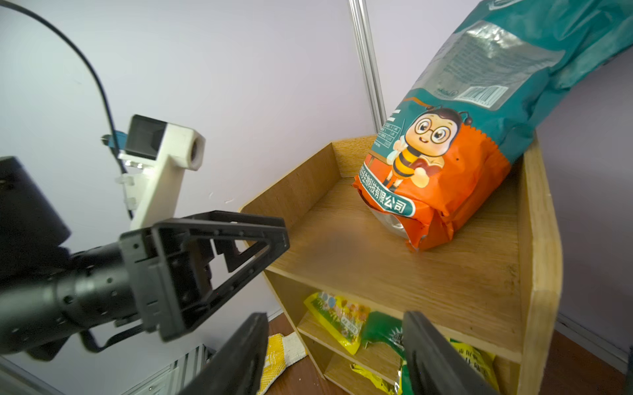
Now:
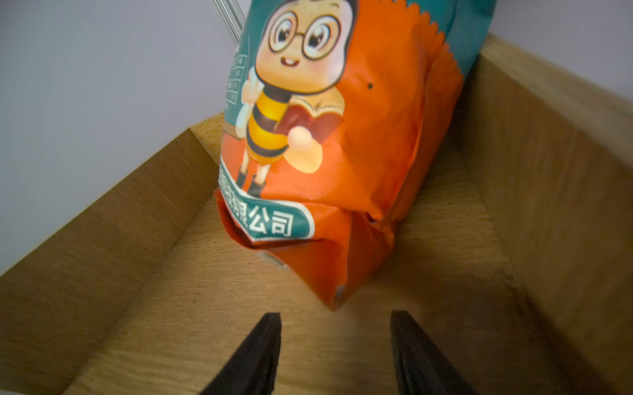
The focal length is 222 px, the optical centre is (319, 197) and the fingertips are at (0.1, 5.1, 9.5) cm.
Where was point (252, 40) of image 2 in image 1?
[405, 122]
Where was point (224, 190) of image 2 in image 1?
[367, 185]
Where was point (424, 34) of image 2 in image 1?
[487, 144]
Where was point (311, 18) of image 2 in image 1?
[438, 125]
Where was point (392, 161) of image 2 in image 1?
[460, 192]
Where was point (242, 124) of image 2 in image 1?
[392, 159]
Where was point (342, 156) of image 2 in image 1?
[437, 184]
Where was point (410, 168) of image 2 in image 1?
[468, 197]
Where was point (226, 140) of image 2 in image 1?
[374, 161]
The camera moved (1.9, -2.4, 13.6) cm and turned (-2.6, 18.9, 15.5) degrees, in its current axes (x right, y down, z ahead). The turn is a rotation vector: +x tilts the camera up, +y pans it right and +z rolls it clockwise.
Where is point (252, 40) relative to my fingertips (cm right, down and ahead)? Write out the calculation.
Match in image 1: (405, 122)
Lens distortion: small
Without the rotation = (405, 122) rotated by (2.6, -18.9, -15.5) degrees = (306, 105)
Shift in y = 105 − 40 = 65 px
Pixels from centre = 105 − 197 = -92 px
Depth = (focal length × move down − pixels from centre × move ahead) / shift = (222 × (-2.4) − (-92) × 13.6) / 65 = (-532.8 − (-1251.2)) / 65 = 718.4 / 65 = 11.1 cm
Right of the camera ≈ -3.4 cm
Down from the camera ≈ -7.4 cm
Offset = (right, down, depth) − fingertips = (-3.4, -7.4, 11.1) − (0.1, 5.1, 9.5) = (-3.5, -12.5, 1.6) cm
Between the fingers? no
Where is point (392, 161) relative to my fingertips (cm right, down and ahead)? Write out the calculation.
Match in image 1: (460, 192)
Lens distortion: small
Without the rotation = (460, 192) rotated by (2.6, -18.9, -15.5) degrees = (367, 160)
Shift in x = 367 − 392 = -25 px
Pixels from centre = 367 − 319 = 48 px
Depth = (focal length × move right − pixels from centre × move ahead) / shift = (222 × 1.9 − 48 × 13.6) / (-25) = (421.8 − 652.8) / (-25) = -231 / (-25) = 9.2 cm
Right of the camera = (x − centre x) × depth / focal length = (392 − 319) × 9.2 / 222 = 3.0 cm
Down from the camera = (y − centre y) × depth / focal length = (161 − 197) × 9.2 / 222 = -1.5 cm
Offset = (right, down, depth) − fingertips = (3.0, -1.5, 9.2) − (0.1, 5.1, 9.5) = (2.9, -6.6, -0.3) cm
Between the fingers? no
